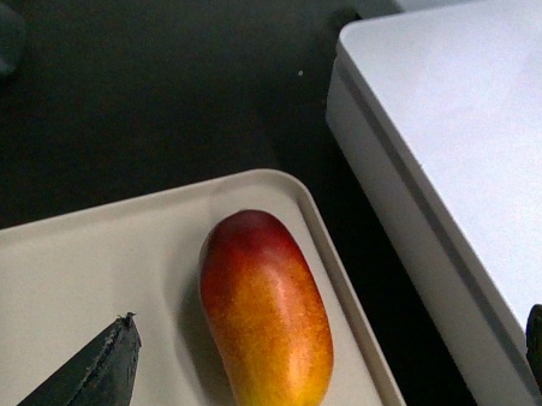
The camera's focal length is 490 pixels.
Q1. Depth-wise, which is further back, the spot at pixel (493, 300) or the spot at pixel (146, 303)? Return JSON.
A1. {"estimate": "spot at pixel (146, 303)"}

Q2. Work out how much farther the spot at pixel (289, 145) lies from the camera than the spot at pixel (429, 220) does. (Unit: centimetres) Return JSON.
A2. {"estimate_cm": 12.9}

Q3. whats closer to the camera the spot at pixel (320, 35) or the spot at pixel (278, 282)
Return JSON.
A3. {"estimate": "spot at pixel (278, 282)"}

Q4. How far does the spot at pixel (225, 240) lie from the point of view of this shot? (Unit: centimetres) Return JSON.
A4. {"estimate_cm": 25.3}

